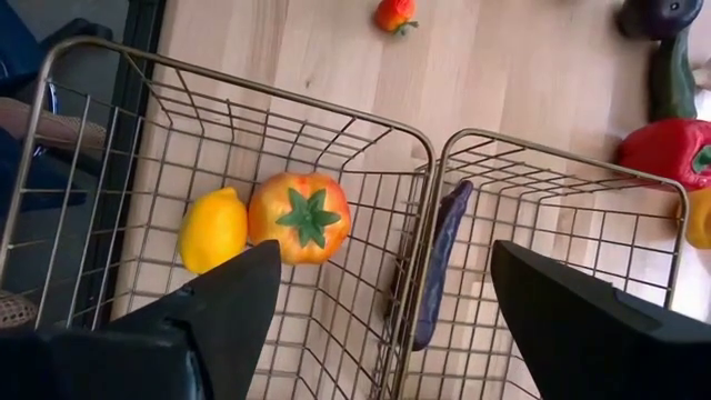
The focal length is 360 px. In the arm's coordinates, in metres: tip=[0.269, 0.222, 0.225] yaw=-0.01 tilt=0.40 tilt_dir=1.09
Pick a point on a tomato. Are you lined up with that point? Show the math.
Tomato: pixel (300, 212)
Spot straight below the gripper: (328, 222)
Gap right in the image ~ -0.021 m
Gap up in the image ~ 0.007 m
Image right, in the arm's axes = (cos(yaw), sin(yaw)) = (cos(-0.01), sin(-0.01)) = (1.000, -0.010)
Image up, in the arm's axes = (-sin(yaw), cos(yaw)) = (0.010, 1.000)
Move = gap right * image right + gap up * image up = -0.021 * (1.000, -0.010) + 0.007 * (0.010, 1.000) = (-0.021, 0.007) m
Goal = tip + move = (0.269, 0.222) + (-0.021, 0.007) = (0.248, 0.229) m
Distance to move = sqrt((-0.021)**2 + 0.007**2) = 0.022 m
Lined up (within 0.02 m)? 0.022 >= 0.02, so no
